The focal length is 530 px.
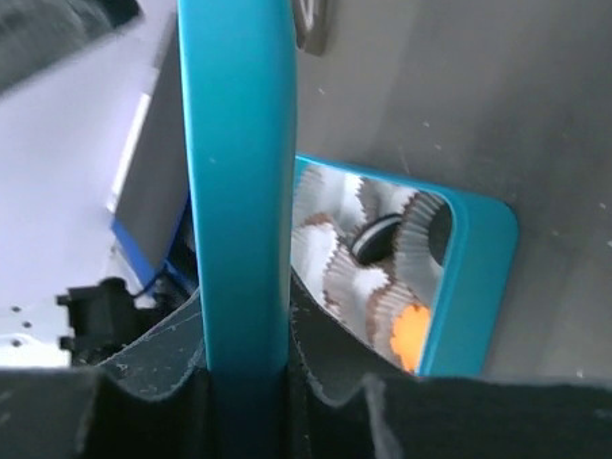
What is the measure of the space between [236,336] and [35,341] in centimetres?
49.5

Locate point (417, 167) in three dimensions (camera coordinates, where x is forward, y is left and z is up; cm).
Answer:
(39.2, -8.1, 4.6)

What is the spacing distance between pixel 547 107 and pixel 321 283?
0.666ft

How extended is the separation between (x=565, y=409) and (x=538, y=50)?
341mm

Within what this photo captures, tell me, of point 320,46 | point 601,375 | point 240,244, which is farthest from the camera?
point 320,46

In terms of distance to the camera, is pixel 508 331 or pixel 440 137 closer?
pixel 508 331

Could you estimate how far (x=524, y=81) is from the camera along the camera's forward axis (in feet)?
1.091

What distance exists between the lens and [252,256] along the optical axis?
67 millimetres

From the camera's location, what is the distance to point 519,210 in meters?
0.330

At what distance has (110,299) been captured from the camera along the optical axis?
54.3cm

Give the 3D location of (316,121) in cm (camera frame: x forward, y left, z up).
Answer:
(48.7, -0.9, 10.0)

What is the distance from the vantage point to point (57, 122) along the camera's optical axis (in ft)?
2.434

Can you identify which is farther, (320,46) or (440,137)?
(320,46)

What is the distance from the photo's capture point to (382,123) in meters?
0.422

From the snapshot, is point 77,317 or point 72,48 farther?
point 77,317

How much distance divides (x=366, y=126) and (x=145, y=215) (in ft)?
1.259

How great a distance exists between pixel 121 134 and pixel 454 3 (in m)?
0.579

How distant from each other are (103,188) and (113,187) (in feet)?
0.050

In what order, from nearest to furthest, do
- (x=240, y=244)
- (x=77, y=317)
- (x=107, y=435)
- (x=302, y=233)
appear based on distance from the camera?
(x=107, y=435)
(x=240, y=244)
(x=302, y=233)
(x=77, y=317)

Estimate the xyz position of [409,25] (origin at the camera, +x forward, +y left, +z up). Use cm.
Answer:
(40.9, -8.0, 15.9)

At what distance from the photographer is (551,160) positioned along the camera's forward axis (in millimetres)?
317

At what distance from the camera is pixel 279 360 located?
7.7 cm

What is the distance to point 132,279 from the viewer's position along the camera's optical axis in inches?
30.92
